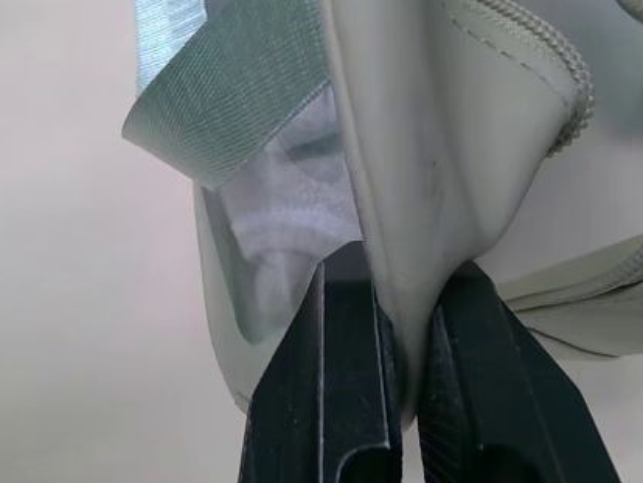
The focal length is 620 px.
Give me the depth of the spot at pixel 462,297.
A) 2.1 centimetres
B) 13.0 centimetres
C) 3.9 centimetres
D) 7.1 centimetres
D) 7.1 centimetres
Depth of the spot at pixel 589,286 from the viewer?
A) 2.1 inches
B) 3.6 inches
B) 3.6 inches
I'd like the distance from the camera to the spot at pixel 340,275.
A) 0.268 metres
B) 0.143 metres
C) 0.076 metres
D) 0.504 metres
C) 0.076 metres
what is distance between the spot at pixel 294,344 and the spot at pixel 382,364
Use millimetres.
10 millimetres
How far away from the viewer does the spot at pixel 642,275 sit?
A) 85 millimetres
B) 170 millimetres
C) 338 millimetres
A) 85 millimetres
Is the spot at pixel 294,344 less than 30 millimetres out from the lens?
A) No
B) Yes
A) No
